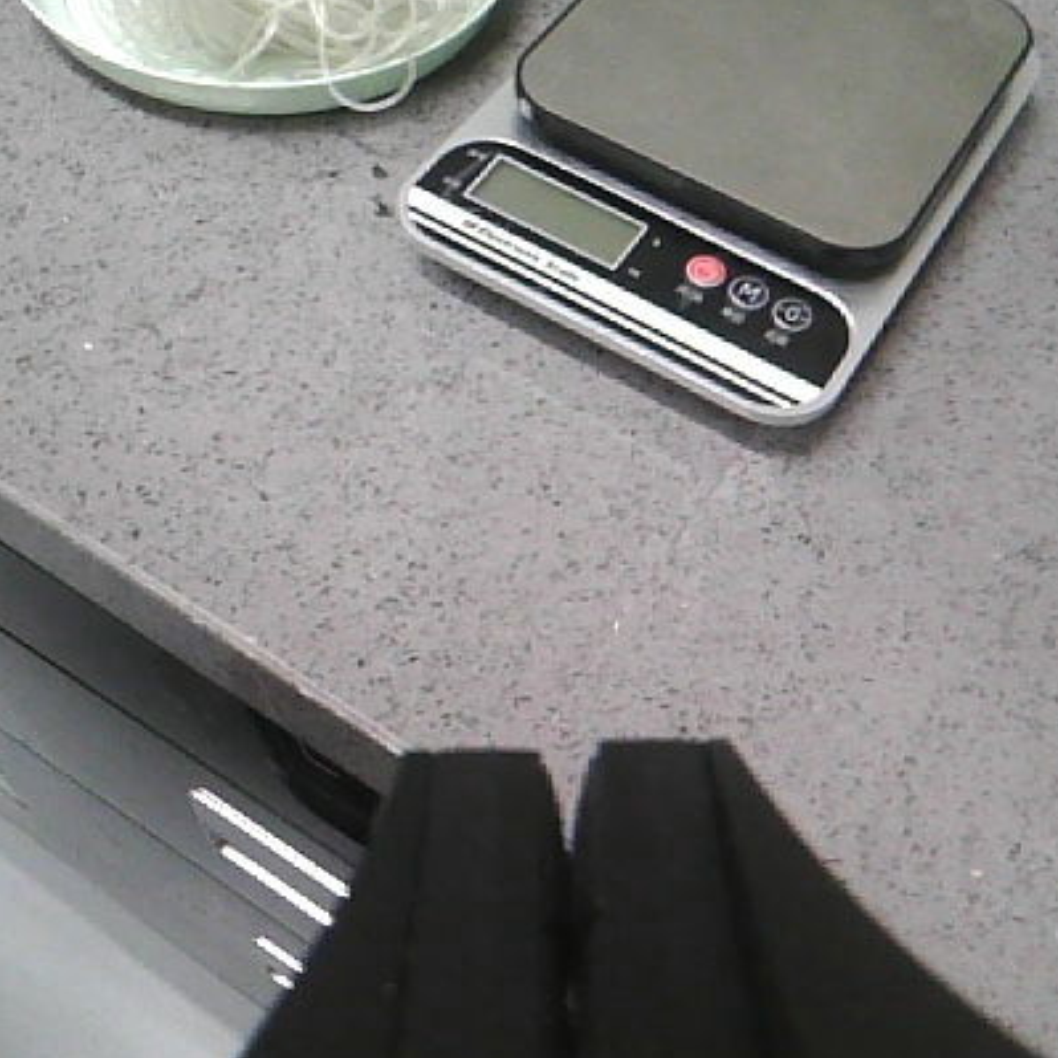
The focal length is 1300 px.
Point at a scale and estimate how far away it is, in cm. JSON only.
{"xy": [719, 168], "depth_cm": 39.8}
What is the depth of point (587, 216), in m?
0.401
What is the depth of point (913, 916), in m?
0.314
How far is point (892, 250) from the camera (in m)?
0.390
